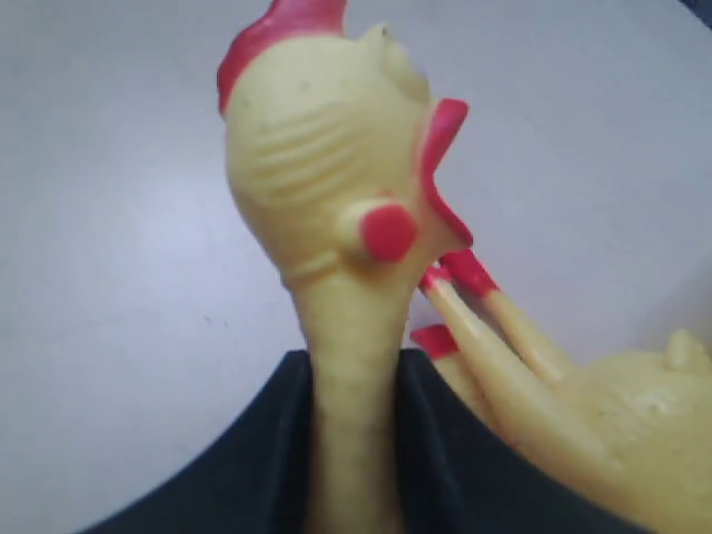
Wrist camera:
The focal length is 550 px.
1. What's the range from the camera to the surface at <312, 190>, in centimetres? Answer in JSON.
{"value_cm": 11}
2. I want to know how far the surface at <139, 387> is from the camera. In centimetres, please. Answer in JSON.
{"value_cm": 27}
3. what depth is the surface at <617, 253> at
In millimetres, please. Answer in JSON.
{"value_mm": 340}
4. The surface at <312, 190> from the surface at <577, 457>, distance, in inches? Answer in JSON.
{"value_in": 6}
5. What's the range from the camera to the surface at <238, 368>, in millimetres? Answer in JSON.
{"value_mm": 280}
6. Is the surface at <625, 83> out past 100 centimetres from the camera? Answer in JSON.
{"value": false}
